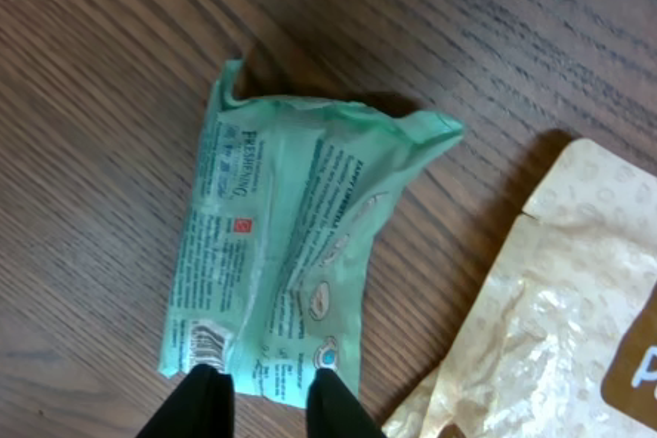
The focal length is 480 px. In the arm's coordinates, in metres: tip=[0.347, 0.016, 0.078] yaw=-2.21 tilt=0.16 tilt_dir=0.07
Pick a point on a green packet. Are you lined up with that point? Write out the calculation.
Green packet: pixel (311, 162)
Where the gripper would land: (280, 277)
Error right in the image ≈ 0.008 m
Error up in the image ≈ 0.035 m
Image right, in the arm's axes = (cos(yaw), sin(yaw)) = (cos(-2.21), sin(-2.21)) = (-0.597, -0.803)
Image up, in the arm's axes = (-sin(yaw), cos(yaw)) = (0.803, -0.597)
Move = error right · image right + error up · image up = 0.008 · (-0.597, -0.803) + 0.035 · (0.803, -0.597) = (0.023, -0.027) m
Goal = tip + move = (0.347, 0.016) + (0.023, -0.027) = (0.370, -0.011) m
Length of the move = √(0.023² + (-0.027)²) = 0.035 m
Lined up (within 0.02 m)? 0.035 ≥ 0.02, so no
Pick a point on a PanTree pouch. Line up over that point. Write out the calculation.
PanTree pouch: pixel (577, 395)
Where the gripper would land: (280, 277)
Error right in the image ≈ 0.091 m
Error up in the image ≈ -0.033 m
Image right, in the arm's axes = (cos(yaw), sin(yaw)) = (cos(-2.21), sin(-2.21)) = (-0.597, -0.803)
Image up, in the arm's axes = (-sin(yaw), cos(yaw)) = (0.803, -0.597)
Move = error right · image right + error up · image up = 0.091 · (-0.597, -0.803) + (-0.033) · (0.803, -0.597) = (-0.081, -0.053) m
Goal = tip + move = (0.347, 0.016) + (-0.081, -0.053) = (0.266, -0.037) m
Length of the move = √((-0.081)² + (-0.053)²) = 0.097 m
Lined up before the move (within 0.02 m)? 0.097 ≥ 0.02, so no
